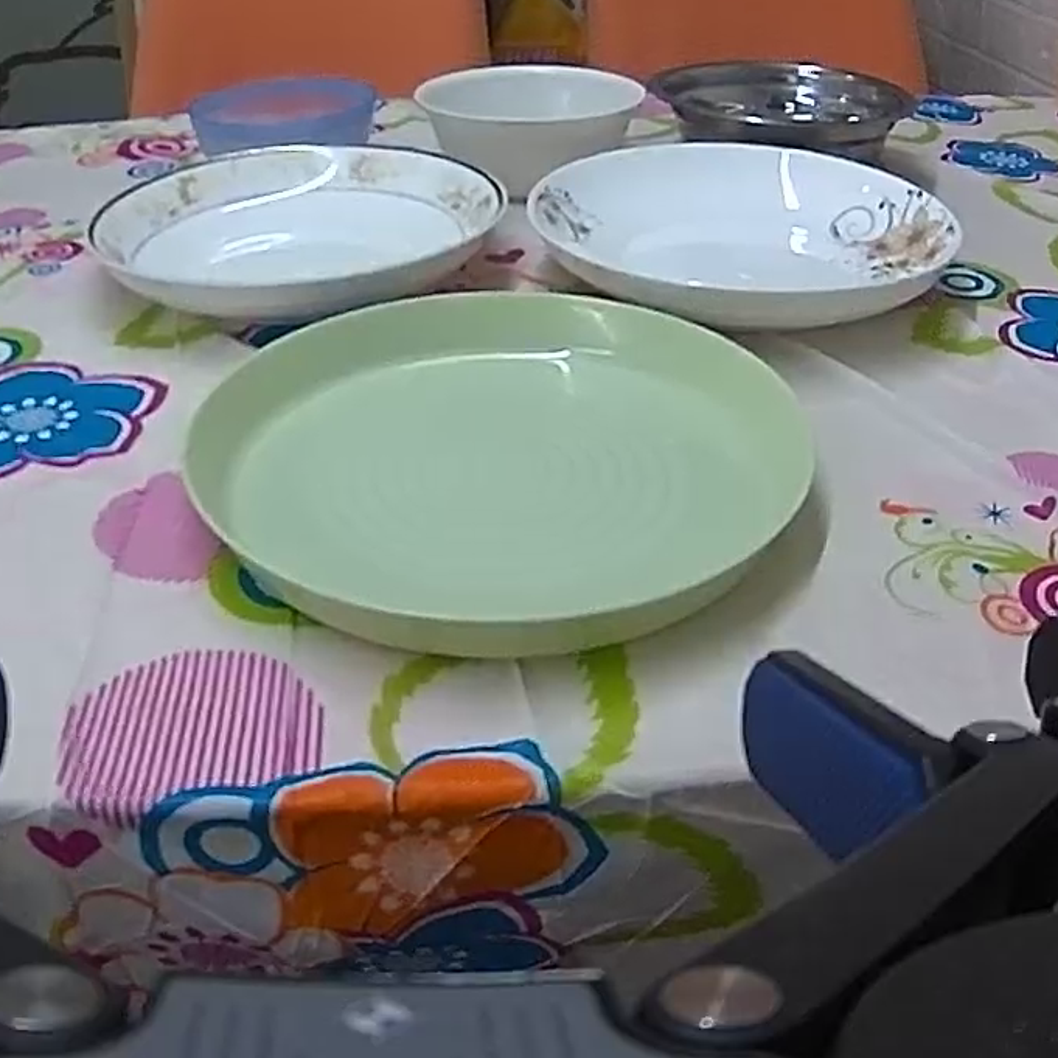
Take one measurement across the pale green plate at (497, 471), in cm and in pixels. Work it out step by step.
True size ≈ 18.3 cm
Opposite edges: (184, 476), (816, 476)
Size in the image = 816 - 184 = 632 px
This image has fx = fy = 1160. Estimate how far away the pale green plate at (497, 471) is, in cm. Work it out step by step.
Depth = focal length × true size / size in the image = 1160 × 18.3 / 632 = 33.6 cm
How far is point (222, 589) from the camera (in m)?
0.31
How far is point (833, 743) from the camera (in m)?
0.11
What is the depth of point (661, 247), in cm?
51.3
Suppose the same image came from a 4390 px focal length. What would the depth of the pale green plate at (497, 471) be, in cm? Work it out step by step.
Depth = focal length × true size / size in the image = 4390 × 18.3 / 632 = 127.1 cm
